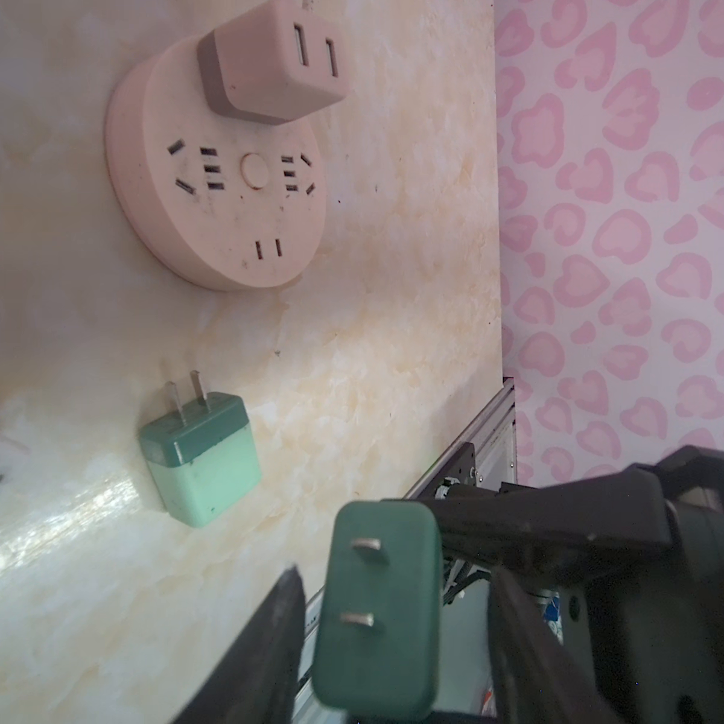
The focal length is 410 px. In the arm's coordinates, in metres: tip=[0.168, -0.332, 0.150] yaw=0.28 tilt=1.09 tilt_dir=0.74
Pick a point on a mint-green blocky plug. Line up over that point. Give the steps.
Mint-green blocky plug: pixel (198, 446)
Spot straight below the gripper: (99, 483)
Offset right in the image ≈ 0.026 m
Offset up in the image ≈ 0.012 m
Image right, in the arm's axes = (cos(yaw), sin(yaw)) = (cos(0.28), sin(0.28)) = (0.961, 0.276)
Image up, in the arm's axes = (-sin(yaw), cos(yaw)) = (-0.276, 0.961)
Move = offset right · image right + offset up · image up = 0.026 · (0.961, 0.276) + 0.012 · (-0.276, 0.961) = (0.022, 0.019) m
Target = tip + move = (0.168, -0.332) + (0.022, 0.019) = (0.190, -0.313) m
Length of the move = √(0.022² + 0.019²) = 0.029 m
Lined up to begin with (within 0.02 m)? 0.029 ≥ 0.02, so no
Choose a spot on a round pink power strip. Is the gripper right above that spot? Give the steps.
Round pink power strip: pixel (218, 182)
Spot straight below the gripper: (99, 483)
Offset right in the image ≈ 0.036 m
Offset up in the image ≈ 0.117 m
Image right, in the arm's axes = (cos(yaw), sin(yaw)) = (cos(0.28), sin(0.28)) = (0.961, 0.276)
Image up, in the arm's axes = (-sin(yaw), cos(yaw)) = (-0.276, 0.961)
Move = offset right · image right + offset up · image up = 0.036 · (0.961, 0.276) + 0.117 · (-0.276, 0.961) = (0.002, 0.122) m
Target = tip + move = (0.168, -0.332) + (0.002, 0.122) = (0.170, -0.210) m
Length of the move = √(0.002² + 0.122²) = 0.122 m
Lined up (within 0.02 m)? 0.122 ≥ 0.02, so no
